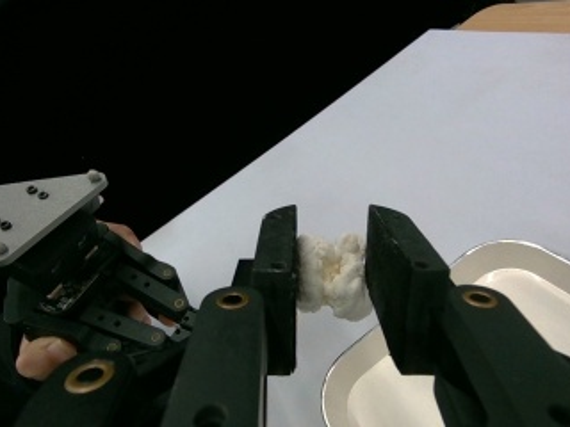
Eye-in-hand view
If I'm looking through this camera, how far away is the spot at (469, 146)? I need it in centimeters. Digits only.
31.7
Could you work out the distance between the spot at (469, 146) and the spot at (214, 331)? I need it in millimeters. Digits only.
314
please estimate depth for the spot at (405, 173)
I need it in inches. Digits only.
13.2
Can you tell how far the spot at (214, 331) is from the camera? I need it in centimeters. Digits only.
6.1
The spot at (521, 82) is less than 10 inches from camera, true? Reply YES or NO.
NO
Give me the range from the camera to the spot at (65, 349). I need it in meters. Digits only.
0.215
